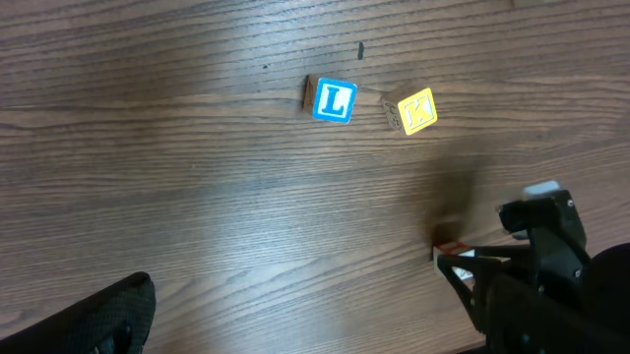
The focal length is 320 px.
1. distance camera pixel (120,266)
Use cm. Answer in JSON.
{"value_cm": 27.1}
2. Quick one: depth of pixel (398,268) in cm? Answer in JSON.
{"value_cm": 35.5}
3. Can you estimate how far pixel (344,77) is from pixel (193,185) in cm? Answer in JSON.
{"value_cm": 15.2}
